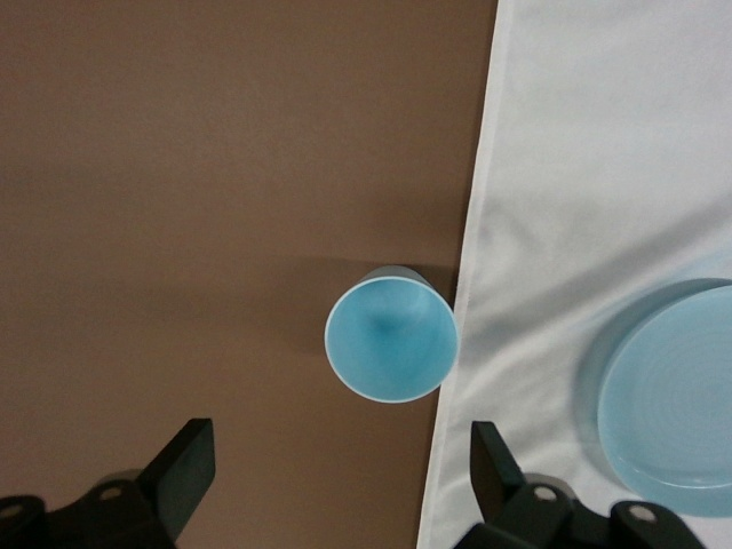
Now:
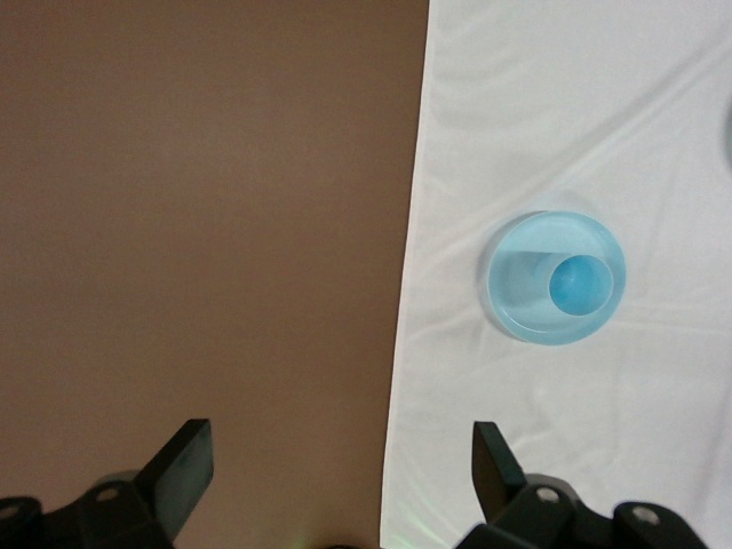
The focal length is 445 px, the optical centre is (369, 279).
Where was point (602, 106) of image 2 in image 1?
out of view
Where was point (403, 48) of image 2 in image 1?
out of view
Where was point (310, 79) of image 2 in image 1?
[278, 26]
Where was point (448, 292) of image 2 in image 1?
[520, 415]
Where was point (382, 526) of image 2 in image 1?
out of view
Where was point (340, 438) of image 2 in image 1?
out of view
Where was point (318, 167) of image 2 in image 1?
[293, 194]
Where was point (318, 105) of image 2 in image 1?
[293, 78]
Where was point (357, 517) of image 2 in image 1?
out of view
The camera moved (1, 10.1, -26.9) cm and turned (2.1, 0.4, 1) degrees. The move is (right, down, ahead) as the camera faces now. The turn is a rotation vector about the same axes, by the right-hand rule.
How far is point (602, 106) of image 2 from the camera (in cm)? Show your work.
In image 1: out of view, so can't triangulate
Depth ≈ 56.5 cm
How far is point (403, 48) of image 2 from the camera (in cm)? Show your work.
In image 1: out of view, so can't triangulate
Depth ≈ 56.1 cm
